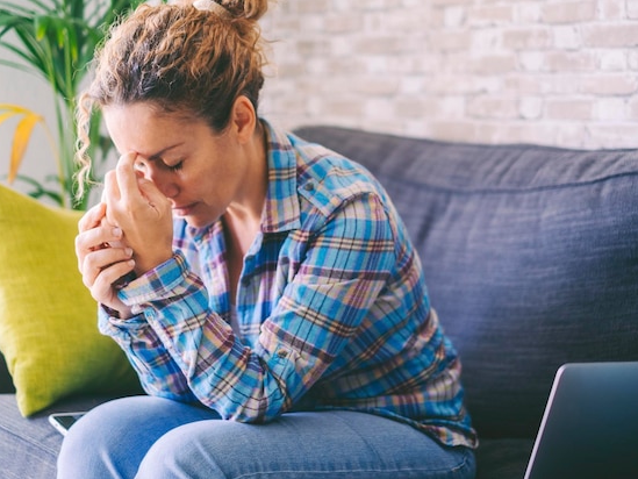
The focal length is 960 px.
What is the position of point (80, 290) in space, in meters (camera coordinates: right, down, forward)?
(-0.45, 0.10, 1.82)

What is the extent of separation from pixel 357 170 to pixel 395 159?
597 millimetres

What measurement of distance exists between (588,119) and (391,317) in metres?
0.95

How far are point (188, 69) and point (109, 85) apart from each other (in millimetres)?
121

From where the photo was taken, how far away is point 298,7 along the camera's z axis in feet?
9.82

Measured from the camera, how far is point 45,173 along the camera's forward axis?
294cm

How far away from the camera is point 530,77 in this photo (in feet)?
7.66

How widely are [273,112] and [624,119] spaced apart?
4.23 feet

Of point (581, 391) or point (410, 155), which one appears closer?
point (581, 391)

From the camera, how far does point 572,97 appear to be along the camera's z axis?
2.24m

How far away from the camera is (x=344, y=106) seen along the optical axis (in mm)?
2881

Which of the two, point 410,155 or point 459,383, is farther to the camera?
point 410,155

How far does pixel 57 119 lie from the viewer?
269 cm

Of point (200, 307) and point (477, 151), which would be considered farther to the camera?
point (477, 151)

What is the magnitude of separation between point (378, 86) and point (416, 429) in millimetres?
1466

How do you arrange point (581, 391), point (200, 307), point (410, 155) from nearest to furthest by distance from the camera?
1. point (581, 391)
2. point (200, 307)
3. point (410, 155)

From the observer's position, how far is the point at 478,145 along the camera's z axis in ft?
6.88

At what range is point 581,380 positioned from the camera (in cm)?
110

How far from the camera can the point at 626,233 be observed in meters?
1.67

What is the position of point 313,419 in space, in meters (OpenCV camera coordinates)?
(-0.01, 0.26, 1.42)

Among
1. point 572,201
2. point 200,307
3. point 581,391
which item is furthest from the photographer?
point 572,201

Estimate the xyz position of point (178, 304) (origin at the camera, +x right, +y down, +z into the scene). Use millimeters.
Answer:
(-201, 92, 1377)

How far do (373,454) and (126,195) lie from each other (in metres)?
0.51
